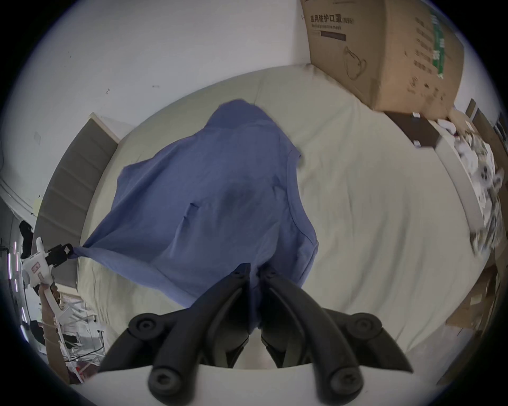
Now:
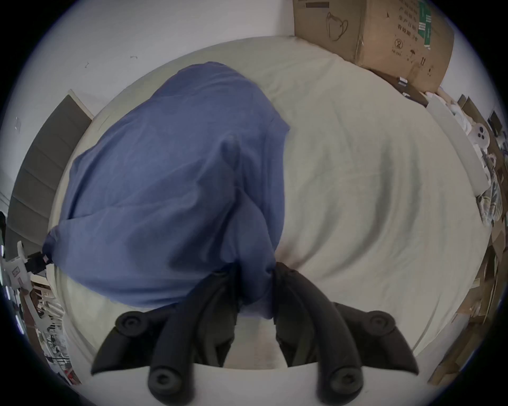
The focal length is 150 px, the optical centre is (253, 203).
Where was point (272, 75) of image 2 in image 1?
[302, 147]
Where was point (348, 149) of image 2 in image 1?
[352, 230]
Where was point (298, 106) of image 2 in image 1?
[322, 191]
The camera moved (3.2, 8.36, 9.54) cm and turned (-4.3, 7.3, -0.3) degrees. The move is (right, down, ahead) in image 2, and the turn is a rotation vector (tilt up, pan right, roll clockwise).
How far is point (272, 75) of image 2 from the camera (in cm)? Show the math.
Match in image 1: (302, 147)
Lens distortion: too large to triangulate
Estimated depth ≈ 19.9 cm
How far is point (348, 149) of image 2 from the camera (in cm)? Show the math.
Match in image 1: (352, 230)
Lens distortion: too large to triangulate
Estimated depth ≈ 12.8 cm
